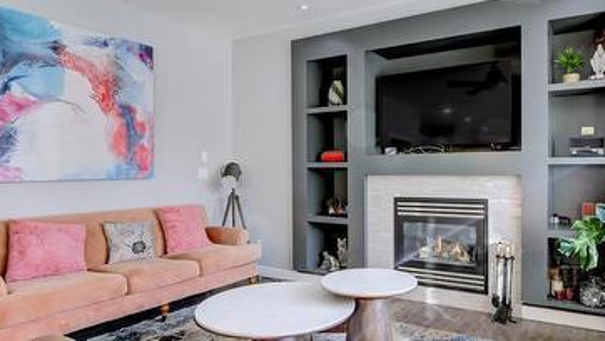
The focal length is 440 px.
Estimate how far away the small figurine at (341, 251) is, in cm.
464.1
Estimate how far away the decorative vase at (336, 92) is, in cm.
463.3
